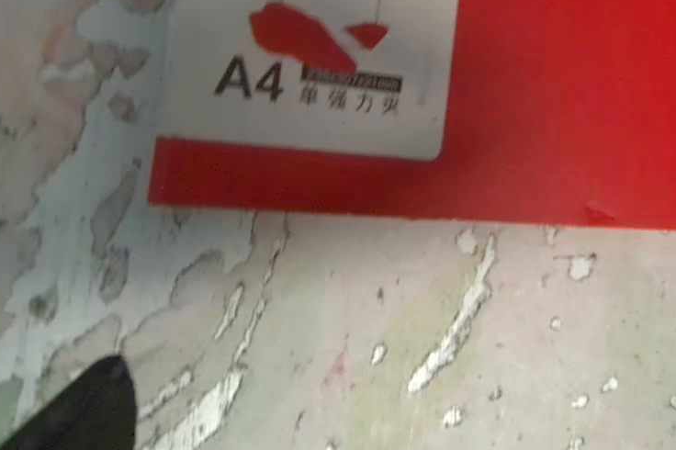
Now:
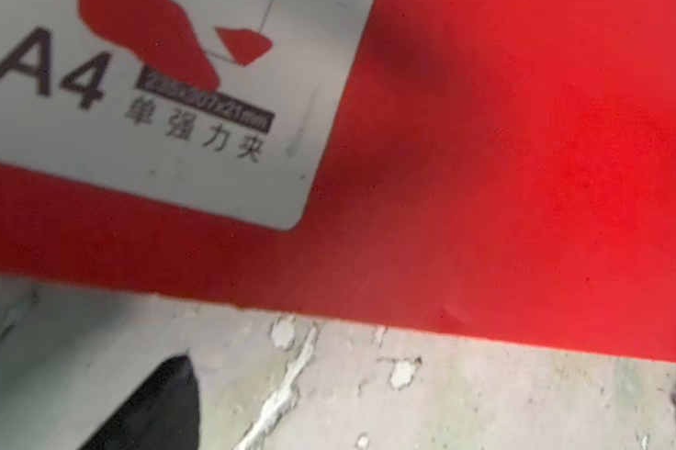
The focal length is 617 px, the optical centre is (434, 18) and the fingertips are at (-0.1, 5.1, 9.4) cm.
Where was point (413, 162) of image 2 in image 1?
[527, 92]
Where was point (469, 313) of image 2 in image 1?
[617, 209]
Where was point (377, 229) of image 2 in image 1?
[506, 149]
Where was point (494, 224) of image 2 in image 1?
[625, 130]
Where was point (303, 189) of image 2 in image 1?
[438, 128]
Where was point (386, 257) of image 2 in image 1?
[520, 171]
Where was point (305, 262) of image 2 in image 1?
[450, 182]
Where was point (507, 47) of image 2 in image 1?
out of view
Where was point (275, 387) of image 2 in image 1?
[469, 283]
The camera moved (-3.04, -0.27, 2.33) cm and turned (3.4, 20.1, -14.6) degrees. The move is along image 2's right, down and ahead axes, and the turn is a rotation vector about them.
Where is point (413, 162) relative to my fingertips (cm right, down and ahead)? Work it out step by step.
Same point in image 1: (527, 92)
Lens distortion: small
Corrected for the turn = (527, 92) rotated by (-3.4, -20.1, 14.6) degrees = (283, 124)
Shift in x = 283 - 413 = -130 px
Pixels from centre = 283 - 434 = -151 px
Depth = (focal length × move right - pixels from centre × move ahead) / shift = (617 × (-3.04) - (-151) × 2.33) / (-130) = (-1875.68 - (-351.83)) / (-130) = -1523.85 / (-130) = 11.7 cm
Right of the camera ≈ -0.4 cm
Down from the camera ≈ 2.6 cm
Offset = (right, down, depth) - fingertips = (-0.4, 2.6, 11.7) - (-0.1, 5.1, 9.4) = (-0.3, -2.5, 2.3) cm
Between the fingers? no
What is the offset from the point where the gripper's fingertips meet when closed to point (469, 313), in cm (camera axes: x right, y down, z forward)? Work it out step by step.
Same point in image 1: (617, 209)
Lens distortion: small
Corrected for the turn = (617, 209) rotated by (-3.4, -20.1, 14.6) degrees = (341, 257)
Shift in x = 341 - 469 = -128 px
Pixels from centre = 341 - 434 = -93 px
Depth = (focal length × move right - pixels from centre × move ahead) / shift = (617 × (-3.04) - (-93) × 2.33) / (-128) = (-1875.68 - (-216.69)) / (-128) = -1658.99 / (-128) = 13.0 cm
Right of the camera ≈ 0.8 cm
Down from the camera ≈ 5.8 cm
Offset = (right, down, depth) - fingertips = (0.8, 5.8, 13.0) - (-0.1, 5.1, 9.4) = (0.9, 0.7, 3.6) cm
Between the fingers? no
